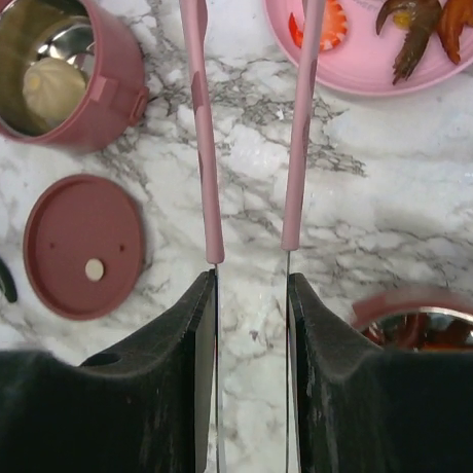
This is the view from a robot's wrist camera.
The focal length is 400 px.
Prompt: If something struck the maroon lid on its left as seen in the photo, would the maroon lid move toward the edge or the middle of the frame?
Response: the middle

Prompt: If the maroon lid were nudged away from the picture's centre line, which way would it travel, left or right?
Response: left

